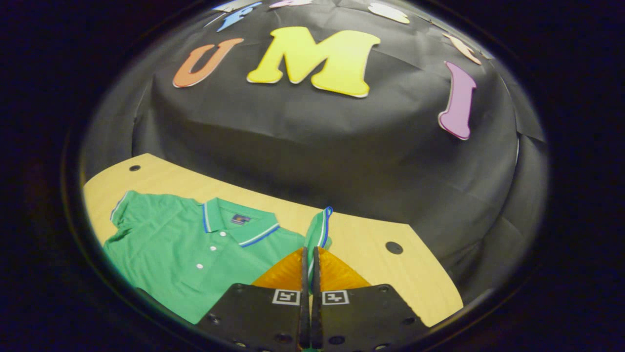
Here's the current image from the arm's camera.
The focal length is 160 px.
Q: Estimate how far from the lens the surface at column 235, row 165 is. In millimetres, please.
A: 422
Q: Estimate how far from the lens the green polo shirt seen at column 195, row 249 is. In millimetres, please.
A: 177
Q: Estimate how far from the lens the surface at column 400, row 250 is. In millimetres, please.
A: 317
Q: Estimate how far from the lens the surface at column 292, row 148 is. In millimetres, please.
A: 391
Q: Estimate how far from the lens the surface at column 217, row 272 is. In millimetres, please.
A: 159
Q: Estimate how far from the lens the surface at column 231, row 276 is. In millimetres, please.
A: 163
